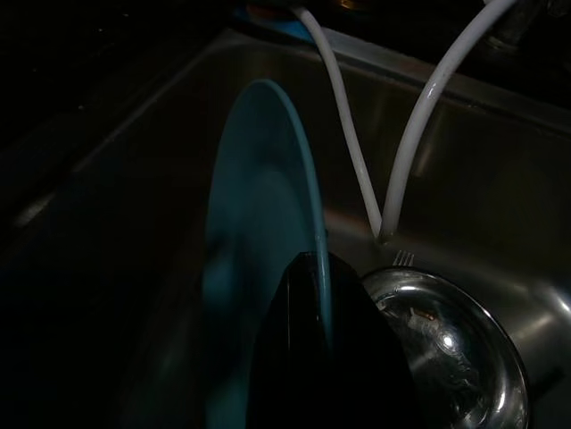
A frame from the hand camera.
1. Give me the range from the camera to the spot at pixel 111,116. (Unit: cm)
19.8 cm
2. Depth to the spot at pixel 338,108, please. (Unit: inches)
13.7 in
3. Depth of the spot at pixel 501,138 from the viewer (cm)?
34.8 cm
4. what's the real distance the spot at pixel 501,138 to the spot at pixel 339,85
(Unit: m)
0.169 m
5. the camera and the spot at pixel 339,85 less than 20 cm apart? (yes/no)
no
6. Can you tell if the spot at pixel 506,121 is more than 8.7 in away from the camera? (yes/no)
yes
